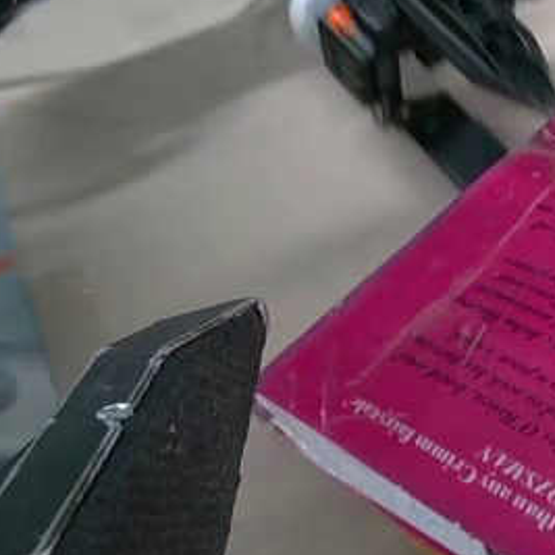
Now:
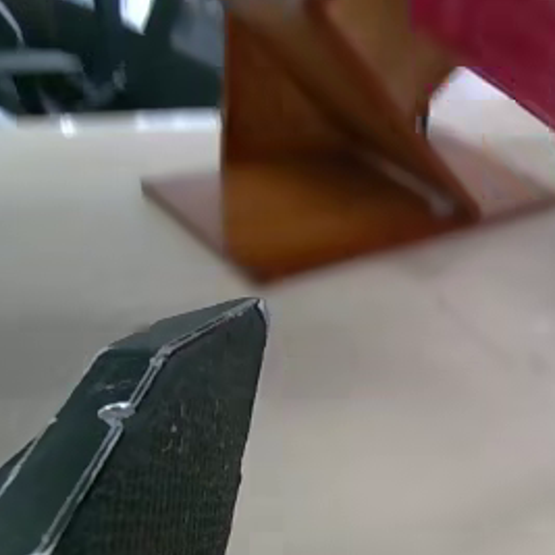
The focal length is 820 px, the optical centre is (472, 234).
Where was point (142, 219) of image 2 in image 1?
out of view
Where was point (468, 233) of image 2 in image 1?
out of view
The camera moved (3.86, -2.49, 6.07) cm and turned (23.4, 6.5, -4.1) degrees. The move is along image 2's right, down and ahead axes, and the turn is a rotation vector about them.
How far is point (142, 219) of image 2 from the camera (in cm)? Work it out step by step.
Match in image 1: out of view, so can't triangulate
Depth by eye ≈ 54.3 cm
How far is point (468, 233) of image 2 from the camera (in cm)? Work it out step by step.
Match in image 1: out of view, so can't triangulate
Depth by eye ≈ 58.8 cm
